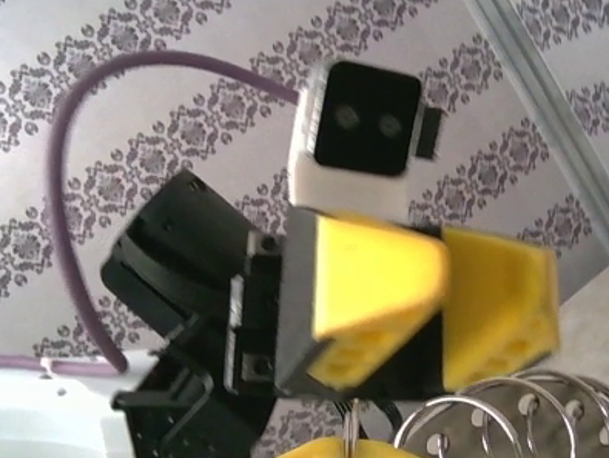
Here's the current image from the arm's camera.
proximity winner the point at (332, 415) vs the point at (358, 117): the point at (358, 117)
real distance the point at (432, 34) to the point at (332, 415): 53 cm
the point at (474, 97) distance from the point at (358, 117): 65 cm
camera range to the point at (432, 34): 81 cm
range to the point at (474, 97): 83 cm
